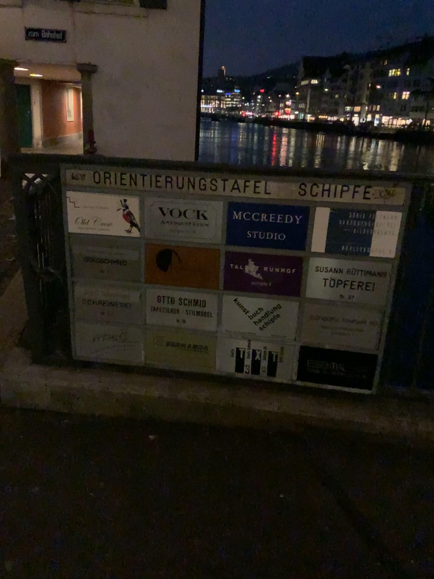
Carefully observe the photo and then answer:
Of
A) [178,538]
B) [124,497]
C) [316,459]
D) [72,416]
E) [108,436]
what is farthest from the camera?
[72,416]

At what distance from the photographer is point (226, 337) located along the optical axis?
2.14 meters

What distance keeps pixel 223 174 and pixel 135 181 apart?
14.6 inches

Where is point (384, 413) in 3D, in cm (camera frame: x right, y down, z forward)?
(74, 58, 211)

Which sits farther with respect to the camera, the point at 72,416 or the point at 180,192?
the point at 72,416

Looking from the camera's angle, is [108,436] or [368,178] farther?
[108,436]

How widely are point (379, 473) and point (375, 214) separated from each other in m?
1.01

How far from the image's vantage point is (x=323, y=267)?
77.5 inches

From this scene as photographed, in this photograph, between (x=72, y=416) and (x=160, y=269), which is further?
(x=72, y=416)

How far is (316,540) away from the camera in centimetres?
158

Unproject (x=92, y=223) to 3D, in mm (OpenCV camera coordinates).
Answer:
(-534, -256, 2070)

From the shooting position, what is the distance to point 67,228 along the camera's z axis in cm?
206

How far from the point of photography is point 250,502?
1728 millimetres

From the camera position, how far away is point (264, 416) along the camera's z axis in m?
2.14

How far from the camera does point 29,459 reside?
1.97 metres

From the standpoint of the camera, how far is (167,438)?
2.08m

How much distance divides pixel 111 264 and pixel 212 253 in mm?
468

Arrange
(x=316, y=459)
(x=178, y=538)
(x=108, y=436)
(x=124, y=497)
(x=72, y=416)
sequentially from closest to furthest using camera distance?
(x=178, y=538), (x=124, y=497), (x=316, y=459), (x=108, y=436), (x=72, y=416)

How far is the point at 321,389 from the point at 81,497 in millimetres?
1098

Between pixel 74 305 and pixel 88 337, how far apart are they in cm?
17

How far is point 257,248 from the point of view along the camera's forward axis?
1.99m

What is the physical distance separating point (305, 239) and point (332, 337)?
1.47ft

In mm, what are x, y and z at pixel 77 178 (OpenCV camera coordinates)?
(-590, -442, 2027)
